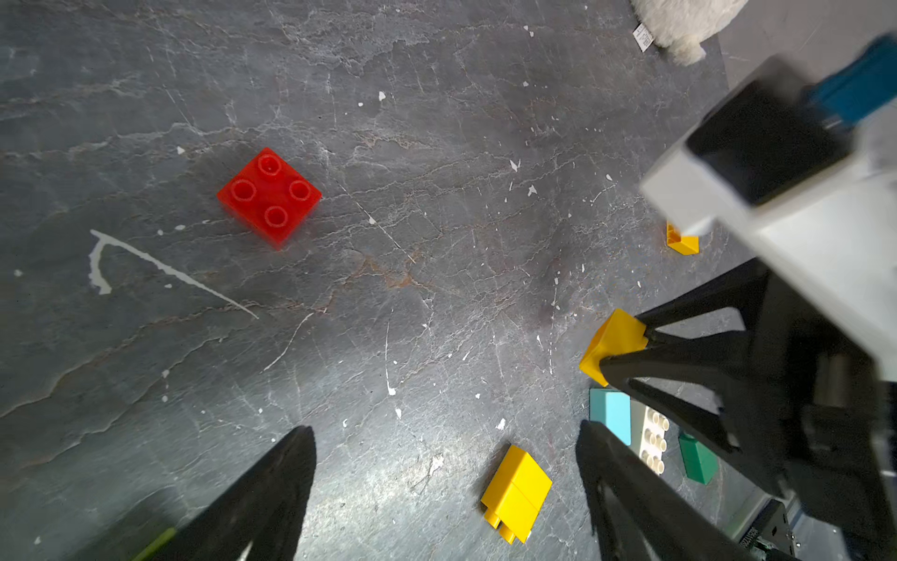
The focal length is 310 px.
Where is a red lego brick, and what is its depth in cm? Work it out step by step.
Position in the image: (269, 195)
Edge pixels: (246, 223), (293, 168)
Apparent size = √((293 - 246)² + (223 - 168)²) = 72 px
Real size ≈ 3.2 cm
Depth = focal length × real size / apparent size = 310 × 3.2 / 72 = 13.8 cm
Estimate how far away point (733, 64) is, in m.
0.543
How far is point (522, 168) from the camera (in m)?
0.255
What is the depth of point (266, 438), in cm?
14.8
